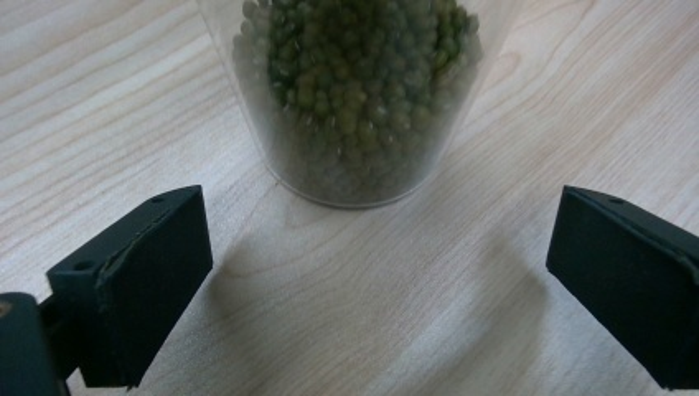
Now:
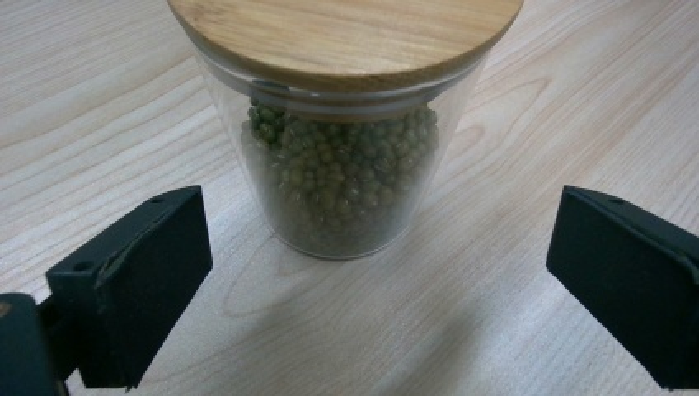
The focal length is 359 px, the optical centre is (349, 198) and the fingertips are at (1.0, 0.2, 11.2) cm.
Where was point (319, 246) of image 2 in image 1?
[333, 191]
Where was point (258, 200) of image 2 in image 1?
[259, 142]
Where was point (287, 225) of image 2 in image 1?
[295, 165]
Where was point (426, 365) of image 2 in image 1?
[464, 326]
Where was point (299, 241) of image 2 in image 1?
[309, 187]
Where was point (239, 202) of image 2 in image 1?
[237, 146]
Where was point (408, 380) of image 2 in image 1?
[443, 343]
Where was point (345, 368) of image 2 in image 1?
[369, 333]
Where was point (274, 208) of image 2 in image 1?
[279, 143]
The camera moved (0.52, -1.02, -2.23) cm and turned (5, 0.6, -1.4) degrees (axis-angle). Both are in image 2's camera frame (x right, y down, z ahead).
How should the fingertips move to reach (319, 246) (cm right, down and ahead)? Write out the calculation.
Same point in image 1: (333, 191)
Lens distortion: small
Corrected for the turn = (333, 191) rotated by (-5, -0.6, 1.4) degrees = (329, 222)
Parallax in y = 222 - 246 = -24 px
Pixels from centre = 222 - 198 = 24 px
Depth = (focal length · move down - pixels from centre · move ahead) / parallax = (359 · (-1.02) - 24 · (-2.23)) / (-24) = (-366.18 - (-53.52)) / (-24) = -312.66 / (-24) = 13.0 cm
Right of the camera = (x - centre x) · depth / focal length = (319 - 349) · 13.0 / 359 = -1.1 cm
Down from the camera = (y - centre y) · depth / focal length = (246 - 198) · 13.0 / 359 = 1.7 cm
Offset = (right, down, depth) - fingertips = (-1.1, 1.7, 13.0) - (1.0, 0.2, 11.2) = (-2.1, 1.5, 1.8) cm
Between the fingers? no
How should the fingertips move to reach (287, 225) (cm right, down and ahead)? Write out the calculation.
Same point in image 1: (295, 165)
Lens distortion: small
Corrected for the turn = (295, 165) rotated by (-5, -0.6, 1.4) degrees = (292, 195)
Parallax in y = 195 - 225 = -30 px
Pixels from centre = 195 - 198 = -3 px
Depth = (focal length · move down - pixels from centre · move ahead) / parallax = (359 · (-1.02) - (-3) · (-2.23)) / (-30) = (-366.18 - 6.69) / (-30) = -372.87 / (-30) = 12.4 cm
Right of the camera = (x - centre x) · depth / focal length = (287 - 349) · 12.4 / 359 = -2.1 cm
Down from the camera = (y - centre y) · depth / focal length = (225 - 198) · 12.4 / 359 = 0.9 cm
Offset = (right, down, depth) - fingertips = (-2.1, 0.9, 12.4) - (1.0, 0.2, 11.2) = (-3.1, 0.7, 1.2) cm
Between the fingers? maybe
